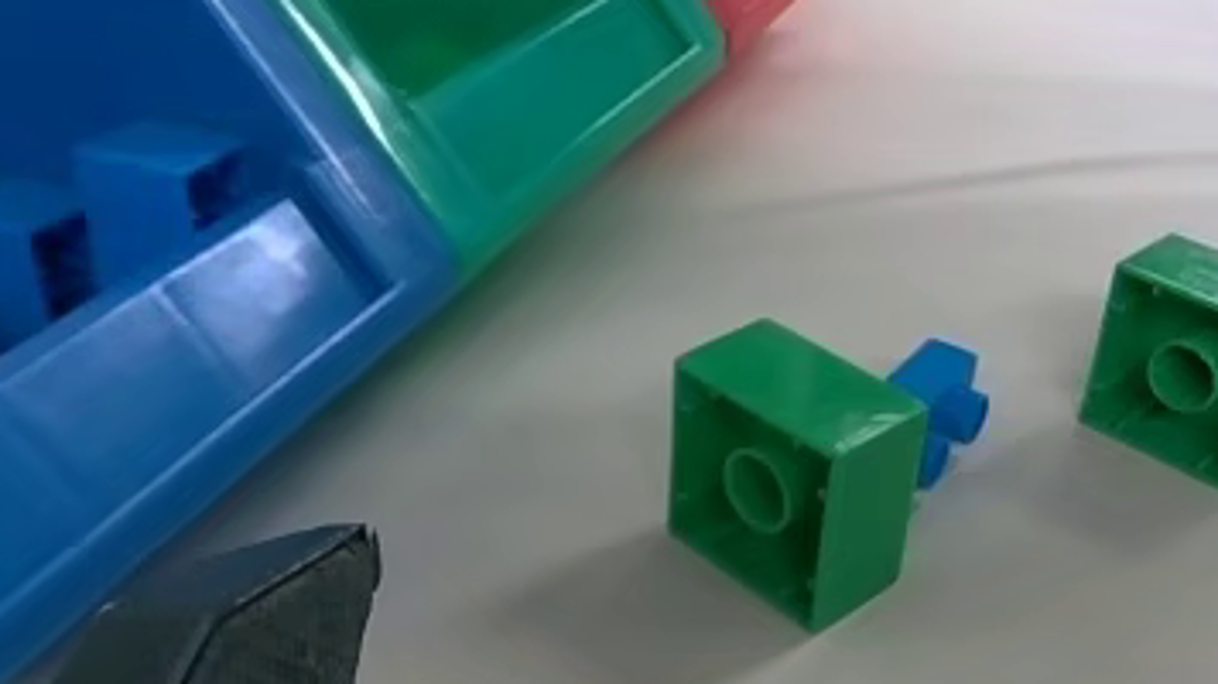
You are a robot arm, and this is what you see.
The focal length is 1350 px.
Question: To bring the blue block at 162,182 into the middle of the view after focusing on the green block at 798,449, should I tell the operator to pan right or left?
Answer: left

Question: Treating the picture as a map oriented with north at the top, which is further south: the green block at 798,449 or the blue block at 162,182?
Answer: the green block

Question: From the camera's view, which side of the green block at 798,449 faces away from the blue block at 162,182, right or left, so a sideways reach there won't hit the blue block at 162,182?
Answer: right

